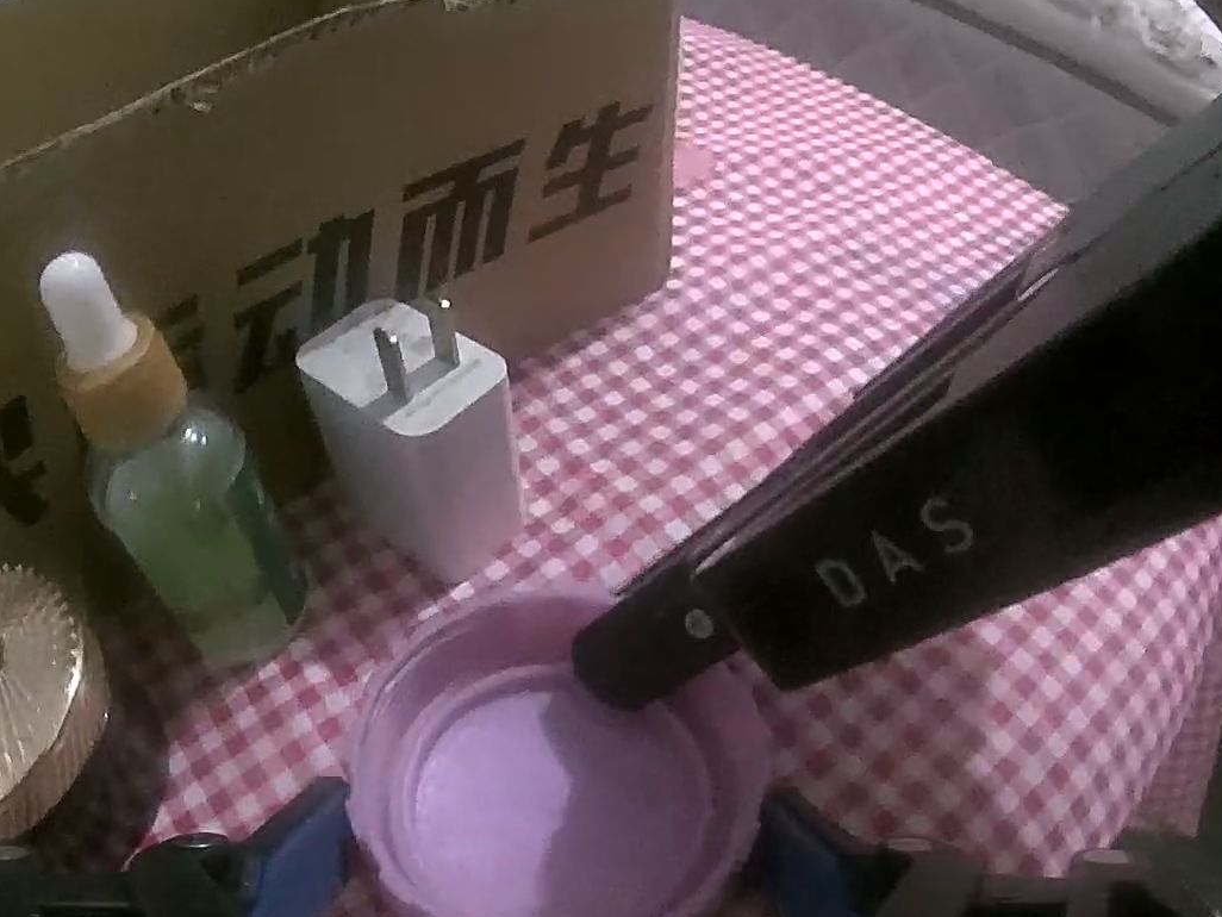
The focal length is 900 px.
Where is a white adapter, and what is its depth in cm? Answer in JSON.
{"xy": [409, 404], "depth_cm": 15.4}
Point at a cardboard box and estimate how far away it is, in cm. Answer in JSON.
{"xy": [290, 108], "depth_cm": 13.2}
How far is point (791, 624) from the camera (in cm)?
10.5
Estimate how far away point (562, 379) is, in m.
0.217
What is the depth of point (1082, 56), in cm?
40.4
